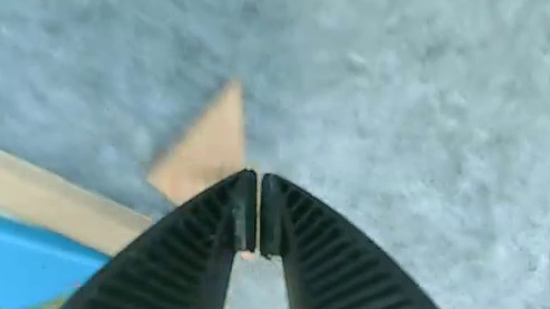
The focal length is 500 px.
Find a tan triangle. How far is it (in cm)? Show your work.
Location: (208, 154)
Edge pixels: (167, 197), (242, 118)
Span in the image = sqrt((242 - 167)^2 + (197 - 118)^2) = 109 px
Actual span ≈ 3.0 cm
Depth = focal length * actual span / span in the image = 500 * 3.0 / 109 = 13.8 cm
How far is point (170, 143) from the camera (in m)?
0.133
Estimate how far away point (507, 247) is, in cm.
13.9
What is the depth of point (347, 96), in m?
0.131
